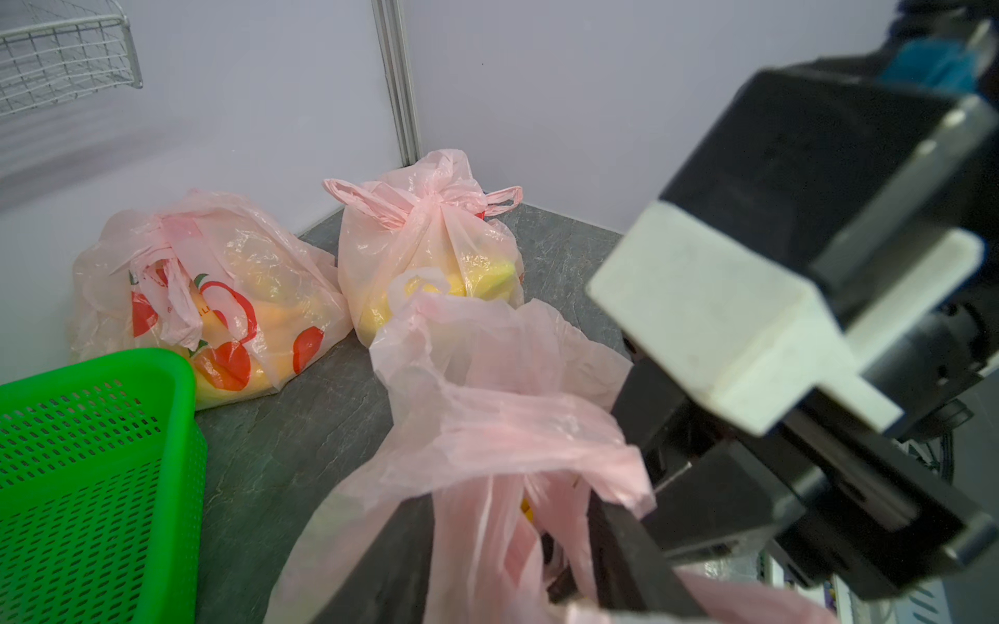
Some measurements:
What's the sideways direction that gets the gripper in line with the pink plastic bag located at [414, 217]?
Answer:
left
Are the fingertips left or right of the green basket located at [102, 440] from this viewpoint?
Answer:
right
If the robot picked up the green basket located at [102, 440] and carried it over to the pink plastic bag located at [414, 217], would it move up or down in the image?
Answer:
up
